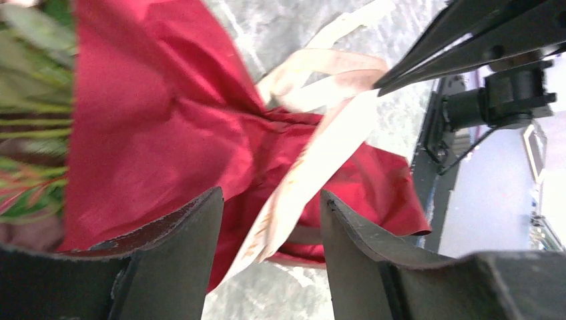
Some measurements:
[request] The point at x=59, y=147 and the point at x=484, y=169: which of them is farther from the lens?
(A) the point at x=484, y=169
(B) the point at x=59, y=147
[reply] A
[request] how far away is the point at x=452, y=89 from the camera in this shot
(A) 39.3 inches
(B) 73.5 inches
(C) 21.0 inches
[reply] C
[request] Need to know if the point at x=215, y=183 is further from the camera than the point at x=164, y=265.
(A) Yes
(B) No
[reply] A
